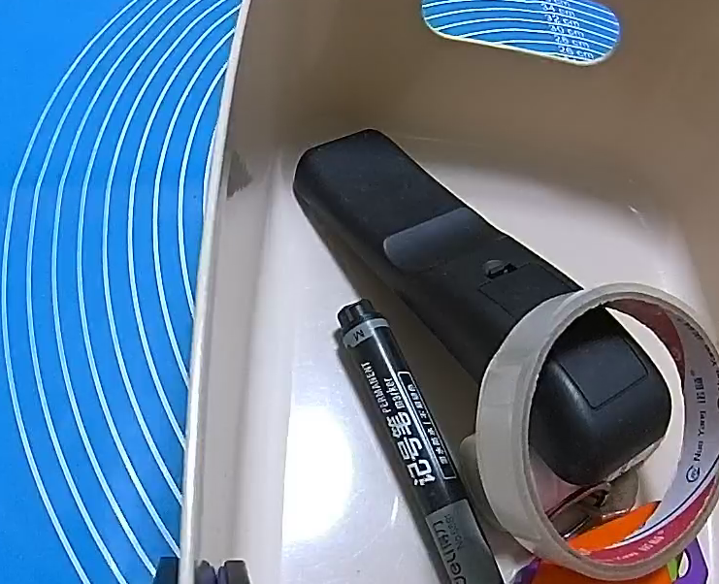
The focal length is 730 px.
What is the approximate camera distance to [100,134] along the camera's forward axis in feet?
0.964

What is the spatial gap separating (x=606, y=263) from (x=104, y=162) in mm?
216

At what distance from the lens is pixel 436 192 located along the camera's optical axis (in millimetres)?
274

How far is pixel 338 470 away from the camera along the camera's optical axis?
0.230m

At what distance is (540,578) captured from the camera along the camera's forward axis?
0.666ft

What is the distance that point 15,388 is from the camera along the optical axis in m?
0.225

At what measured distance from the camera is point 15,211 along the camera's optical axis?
26.5 centimetres

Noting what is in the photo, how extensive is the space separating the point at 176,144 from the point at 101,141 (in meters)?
0.032

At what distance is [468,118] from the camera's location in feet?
0.984

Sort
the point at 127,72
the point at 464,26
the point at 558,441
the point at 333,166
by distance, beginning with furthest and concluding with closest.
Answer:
the point at 464,26 > the point at 127,72 > the point at 333,166 > the point at 558,441

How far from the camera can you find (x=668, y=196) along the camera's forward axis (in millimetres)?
308

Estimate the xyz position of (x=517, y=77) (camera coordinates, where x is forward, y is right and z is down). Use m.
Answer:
(0.285, 0.067, -0.088)

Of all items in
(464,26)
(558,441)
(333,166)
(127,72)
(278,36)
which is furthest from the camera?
(464,26)

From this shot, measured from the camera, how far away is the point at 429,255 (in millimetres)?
245

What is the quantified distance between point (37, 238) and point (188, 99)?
0.320 feet

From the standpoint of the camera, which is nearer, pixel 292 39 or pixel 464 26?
pixel 292 39

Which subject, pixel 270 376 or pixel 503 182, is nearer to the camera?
pixel 270 376

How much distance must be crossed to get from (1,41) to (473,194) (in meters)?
0.242

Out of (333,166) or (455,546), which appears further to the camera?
(333,166)

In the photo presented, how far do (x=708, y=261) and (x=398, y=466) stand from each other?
167mm

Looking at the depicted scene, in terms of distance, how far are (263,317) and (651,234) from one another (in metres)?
0.183

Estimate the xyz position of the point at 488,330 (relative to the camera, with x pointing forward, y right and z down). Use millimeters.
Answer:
(218, 39, 11)

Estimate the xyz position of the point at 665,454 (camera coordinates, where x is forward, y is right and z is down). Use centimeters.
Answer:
(25.3, 11.8, 5.6)
